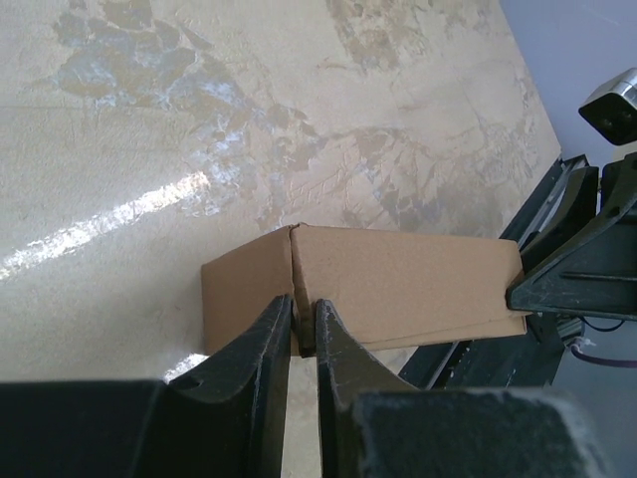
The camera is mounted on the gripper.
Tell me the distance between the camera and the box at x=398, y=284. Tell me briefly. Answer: It's roughly 0.18 metres from the lens.
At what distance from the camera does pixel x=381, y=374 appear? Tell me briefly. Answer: About 0.08 metres from the camera.
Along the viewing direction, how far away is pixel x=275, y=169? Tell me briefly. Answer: It's 0.26 metres away.
